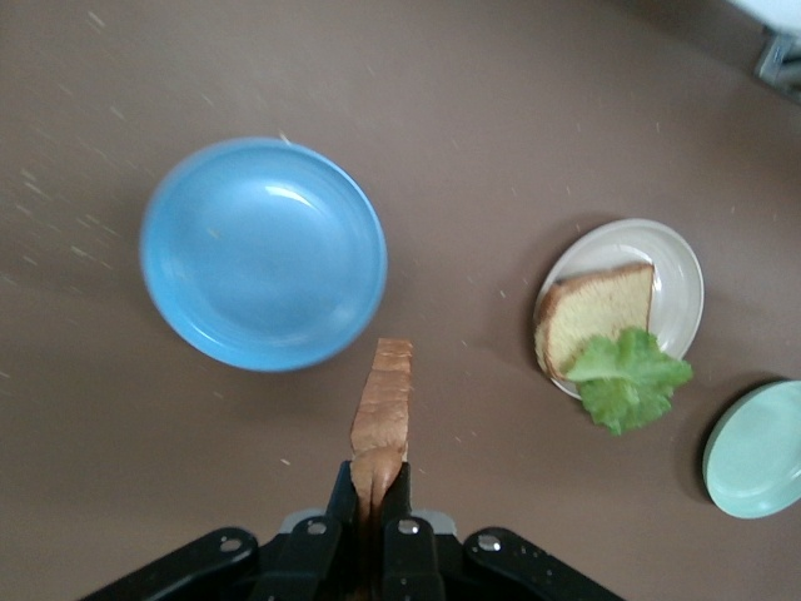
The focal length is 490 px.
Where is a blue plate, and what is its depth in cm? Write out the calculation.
Location: (263, 251)
Opposite edges: (140, 254), (386, 254)
Size in the image = 386 − 140 = 246 px
Physical size ≈ 20.0 cm
Depth = focal length × physical size / size in the image = 490 × 20.0 / 246 = 39.8 cm
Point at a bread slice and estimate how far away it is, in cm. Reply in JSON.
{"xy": [582, 307], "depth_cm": 47.9}
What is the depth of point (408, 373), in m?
0.201
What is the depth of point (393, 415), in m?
0.168
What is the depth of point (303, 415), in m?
0.488
